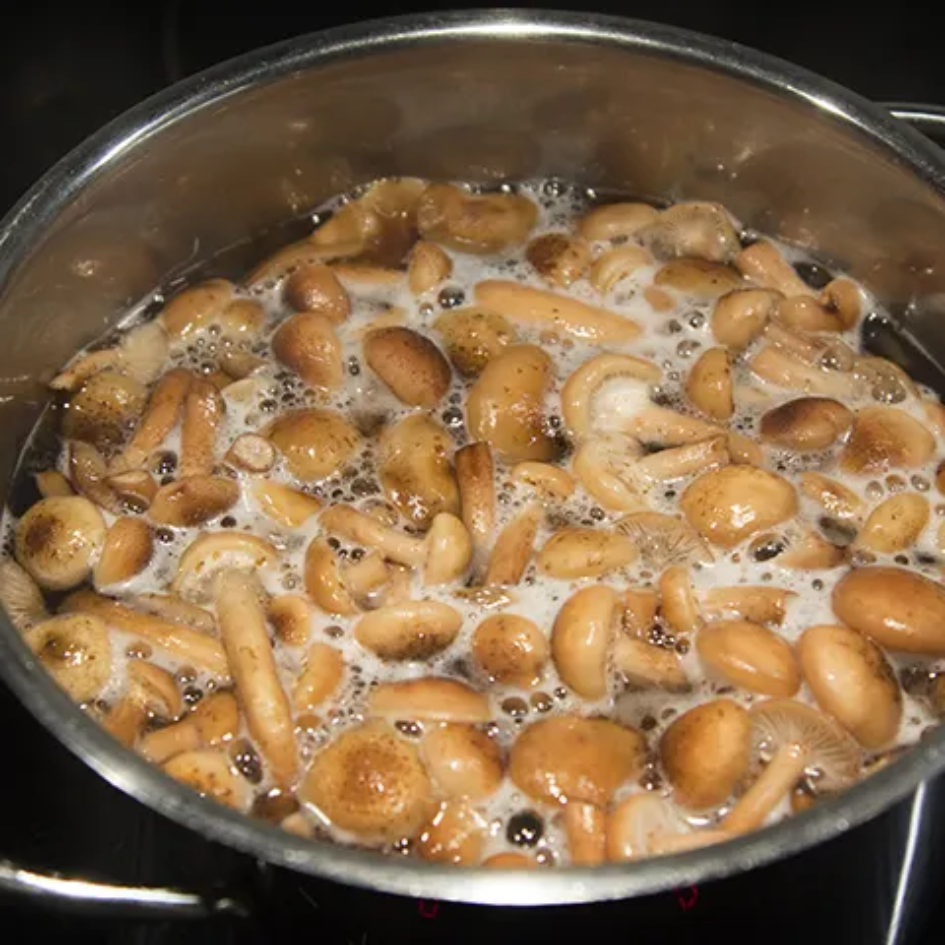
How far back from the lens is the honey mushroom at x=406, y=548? about 48.4 cm
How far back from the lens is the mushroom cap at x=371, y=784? about 44.1 cm
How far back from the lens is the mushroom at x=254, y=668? about 45.7 cm
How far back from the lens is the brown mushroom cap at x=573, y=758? about 44.3 cm
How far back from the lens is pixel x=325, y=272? about 53.5 cm
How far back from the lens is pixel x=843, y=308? about 53.9 cm
